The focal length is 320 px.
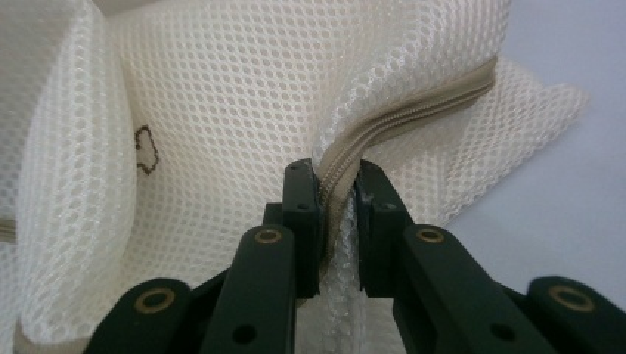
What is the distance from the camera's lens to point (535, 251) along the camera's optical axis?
0.124 meters

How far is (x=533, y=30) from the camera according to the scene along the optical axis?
0.170m

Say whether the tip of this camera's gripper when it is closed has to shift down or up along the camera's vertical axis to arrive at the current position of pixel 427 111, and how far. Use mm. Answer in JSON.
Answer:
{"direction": "up", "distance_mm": 30}

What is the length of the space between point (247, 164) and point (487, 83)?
0.109m

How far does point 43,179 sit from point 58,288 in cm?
4.4

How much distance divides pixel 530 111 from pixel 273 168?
11.6 centimetres

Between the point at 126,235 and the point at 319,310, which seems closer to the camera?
the point at 319,310

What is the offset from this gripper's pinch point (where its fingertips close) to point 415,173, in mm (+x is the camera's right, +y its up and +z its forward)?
(32, 8, 14)

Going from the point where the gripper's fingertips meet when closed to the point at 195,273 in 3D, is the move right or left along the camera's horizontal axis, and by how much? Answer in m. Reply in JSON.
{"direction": "left", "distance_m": 0.058}

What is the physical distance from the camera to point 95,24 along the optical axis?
0.514 ft

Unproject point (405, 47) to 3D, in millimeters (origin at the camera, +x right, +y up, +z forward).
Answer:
(28, 39, 98)

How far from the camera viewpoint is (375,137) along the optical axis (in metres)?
0.108

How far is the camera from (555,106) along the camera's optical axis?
5.33 inches

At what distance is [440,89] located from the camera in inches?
4.47

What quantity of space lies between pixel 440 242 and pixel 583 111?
121 mm

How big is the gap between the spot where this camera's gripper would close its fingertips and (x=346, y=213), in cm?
1.4

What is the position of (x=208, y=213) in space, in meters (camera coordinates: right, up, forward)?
(-0.048, -0.017, 0.150)

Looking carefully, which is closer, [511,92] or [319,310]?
[319,310]

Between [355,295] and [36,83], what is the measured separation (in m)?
0.167

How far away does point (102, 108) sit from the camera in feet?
0.463

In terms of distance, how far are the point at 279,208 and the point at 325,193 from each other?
16 mm

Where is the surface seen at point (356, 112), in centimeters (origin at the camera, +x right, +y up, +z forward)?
(1.4, 2.0, 9.9)

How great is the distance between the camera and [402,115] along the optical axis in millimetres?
108

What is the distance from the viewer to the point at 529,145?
12.9 cm

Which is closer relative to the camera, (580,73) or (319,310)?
(319,310)
